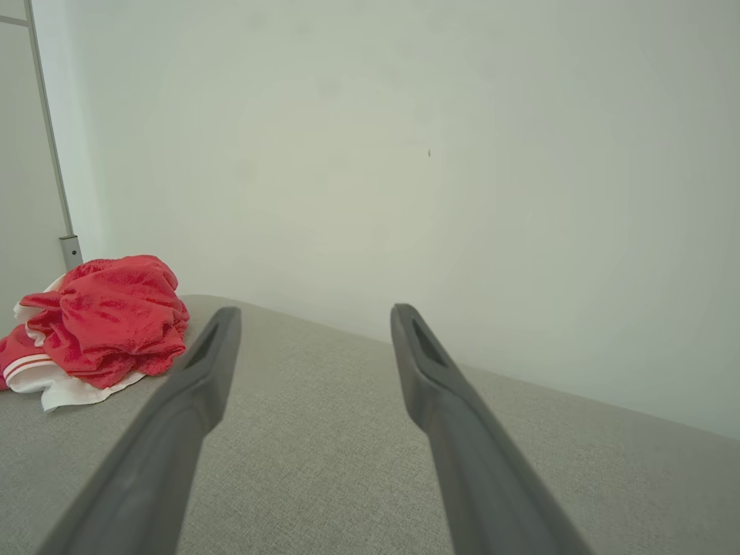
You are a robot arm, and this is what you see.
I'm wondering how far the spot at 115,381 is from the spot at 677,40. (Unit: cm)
~70.0 cm
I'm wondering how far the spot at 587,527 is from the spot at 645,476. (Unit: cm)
~8.9 cm
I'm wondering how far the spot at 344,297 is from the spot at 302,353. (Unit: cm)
~26.3 cm
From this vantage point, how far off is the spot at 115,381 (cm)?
~35.1 cm
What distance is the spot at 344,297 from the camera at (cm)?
~69.8 cm
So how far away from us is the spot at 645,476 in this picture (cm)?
~29.6 cm
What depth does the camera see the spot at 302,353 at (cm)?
~44.3 cm
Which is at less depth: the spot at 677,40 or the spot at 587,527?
the spot at 587,527
